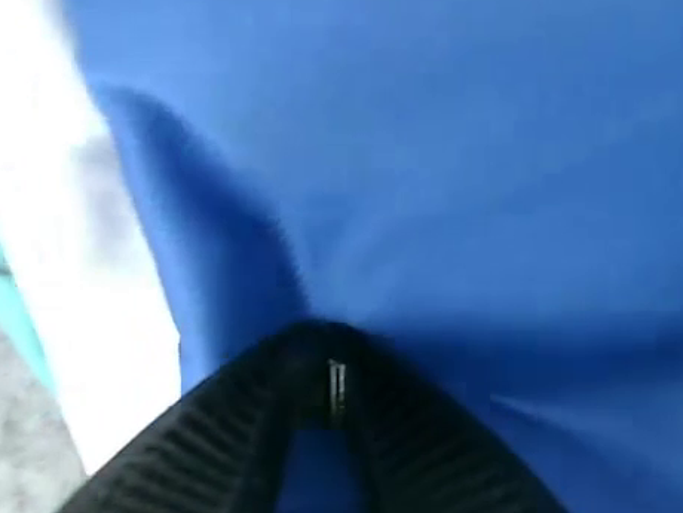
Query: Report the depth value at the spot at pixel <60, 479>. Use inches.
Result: 7.7 inches.
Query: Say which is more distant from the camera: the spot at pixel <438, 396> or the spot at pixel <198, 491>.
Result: The spot at pixel <438, 396>.
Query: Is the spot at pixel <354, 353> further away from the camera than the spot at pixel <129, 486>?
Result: Yes.
